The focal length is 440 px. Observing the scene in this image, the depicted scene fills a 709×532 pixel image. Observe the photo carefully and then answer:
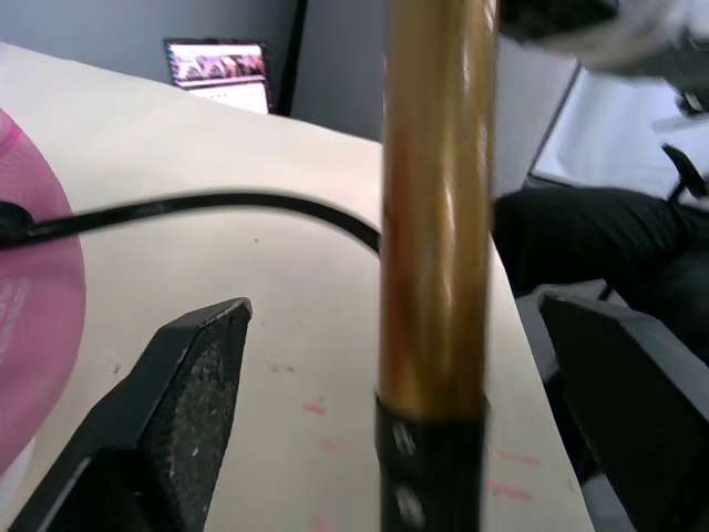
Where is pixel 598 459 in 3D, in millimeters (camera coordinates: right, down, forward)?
(45, 35, 80)

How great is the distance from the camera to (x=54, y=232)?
131 mm

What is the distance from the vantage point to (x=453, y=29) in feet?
0.252

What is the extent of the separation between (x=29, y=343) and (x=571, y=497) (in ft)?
0.708

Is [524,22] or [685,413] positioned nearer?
[685,413]

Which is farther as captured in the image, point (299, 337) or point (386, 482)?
point (299, 337)

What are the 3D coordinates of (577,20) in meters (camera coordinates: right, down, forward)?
(0.079, -0.087, 0.152)

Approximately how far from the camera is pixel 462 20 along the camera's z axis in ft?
0.253

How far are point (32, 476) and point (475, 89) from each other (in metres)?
0.183

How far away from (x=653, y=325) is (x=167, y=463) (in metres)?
0.078

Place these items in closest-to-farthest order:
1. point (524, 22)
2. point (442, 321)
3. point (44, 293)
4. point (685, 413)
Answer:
point (685, 413), point (442, 321), point (44, 293), point (524, 22)

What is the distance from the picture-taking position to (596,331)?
0.264ft

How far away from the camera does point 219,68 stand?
984 mm

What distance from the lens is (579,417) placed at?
0.282 feet

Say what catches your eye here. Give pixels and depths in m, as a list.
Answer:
- black cap [431,459]: 0.082 m

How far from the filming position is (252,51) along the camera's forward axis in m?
1.041

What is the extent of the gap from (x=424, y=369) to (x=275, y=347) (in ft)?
0.523

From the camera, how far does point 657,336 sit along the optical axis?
0.070 m
